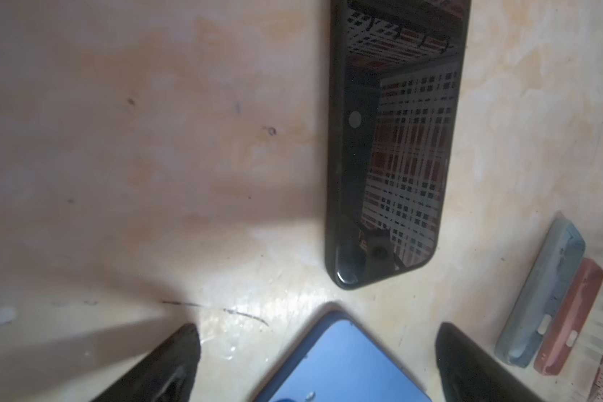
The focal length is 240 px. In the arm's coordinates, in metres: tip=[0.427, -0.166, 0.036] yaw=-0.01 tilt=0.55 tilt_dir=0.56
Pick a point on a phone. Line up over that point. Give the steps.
Phone: pixel (397, 26)
Going straight down, the gripper lands at: (289, 302)
Error right in the picture ≈ 0.046 m
Error up in the picture ≈ 0.115 m
Picture right, in the arm's axes = (cos(yaw), sin(yaw)) = (cos(-0.01), sin(-0.01)) = (1.000, -0.010)
Picture up, in the arm's axes = (-sin(yaw), cos(yaw)) = (0.010, 1.000)
Move = error right × picture right + error up × picture up = 0.046 × (1.000, -0.010) + 0.115 × (0.010, 1.000) = (0.047, 0.115) m
New position = tip + move = (0.427, -0.166) + (0.047, 0.115) = (0.474, -0.051) m
Distance to move = √(0.047² + 0.115²) = 0.124 m
Lined up already (within 0.02 m)? 0.124 ≥ 0.02, so no
